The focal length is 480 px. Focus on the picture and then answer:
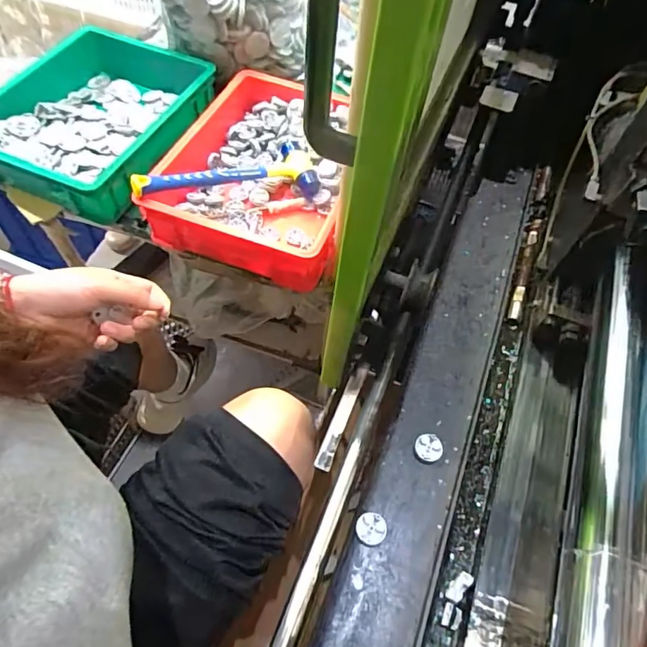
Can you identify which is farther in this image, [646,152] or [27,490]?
[646,152]

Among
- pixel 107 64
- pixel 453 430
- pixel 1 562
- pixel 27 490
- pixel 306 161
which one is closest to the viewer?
pixel 1 562

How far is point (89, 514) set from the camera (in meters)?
0.271

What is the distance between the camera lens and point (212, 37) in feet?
2.609

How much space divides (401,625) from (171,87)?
89.7 cm

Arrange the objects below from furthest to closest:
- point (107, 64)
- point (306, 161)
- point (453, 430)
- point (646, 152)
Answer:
point (107, 64) → point (306, 161) → point (453, 430) → point (646, 152)

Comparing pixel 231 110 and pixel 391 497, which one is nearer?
pixel 391 497

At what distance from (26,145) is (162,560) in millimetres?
656

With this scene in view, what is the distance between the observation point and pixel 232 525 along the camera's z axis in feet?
1.491

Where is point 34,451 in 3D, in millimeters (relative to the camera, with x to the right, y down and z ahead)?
(-168, 75, 278)

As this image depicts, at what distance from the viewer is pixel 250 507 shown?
461mm

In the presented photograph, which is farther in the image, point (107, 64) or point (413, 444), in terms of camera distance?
point (107, 64)

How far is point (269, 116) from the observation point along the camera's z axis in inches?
31.31

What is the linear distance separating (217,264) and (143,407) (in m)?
0.413

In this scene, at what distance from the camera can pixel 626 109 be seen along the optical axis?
0.595 meters

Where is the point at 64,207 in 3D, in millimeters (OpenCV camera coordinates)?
(-401, -180, 743)

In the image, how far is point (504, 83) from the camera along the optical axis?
0.664 meters

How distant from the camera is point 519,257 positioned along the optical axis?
0.684 m

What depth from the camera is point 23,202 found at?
74.7cm

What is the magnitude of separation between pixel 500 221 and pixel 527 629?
53.2 centimetres

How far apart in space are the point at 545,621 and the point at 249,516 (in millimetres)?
283

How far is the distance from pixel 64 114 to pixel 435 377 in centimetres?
73.5

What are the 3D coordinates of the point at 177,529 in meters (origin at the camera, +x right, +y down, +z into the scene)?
(-0.137, 0.194, 0.448)
